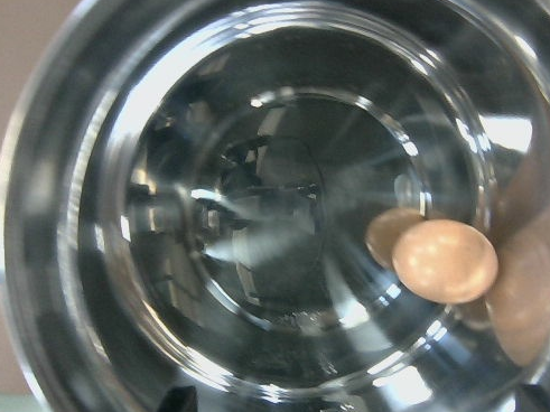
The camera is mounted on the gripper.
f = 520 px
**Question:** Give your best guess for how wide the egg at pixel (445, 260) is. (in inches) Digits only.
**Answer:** 2.0

